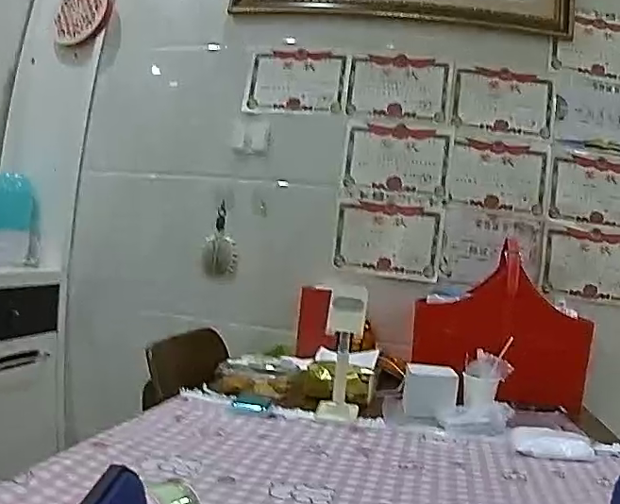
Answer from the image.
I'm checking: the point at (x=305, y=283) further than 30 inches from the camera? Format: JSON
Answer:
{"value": true}
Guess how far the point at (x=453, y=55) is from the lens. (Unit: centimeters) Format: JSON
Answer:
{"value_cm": 150}
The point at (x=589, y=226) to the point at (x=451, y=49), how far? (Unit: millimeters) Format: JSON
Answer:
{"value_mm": 605}
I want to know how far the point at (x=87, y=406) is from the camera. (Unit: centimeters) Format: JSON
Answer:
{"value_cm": 172}
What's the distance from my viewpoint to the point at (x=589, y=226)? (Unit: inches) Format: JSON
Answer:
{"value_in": 55}
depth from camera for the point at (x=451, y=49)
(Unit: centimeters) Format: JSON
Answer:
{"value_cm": 150}
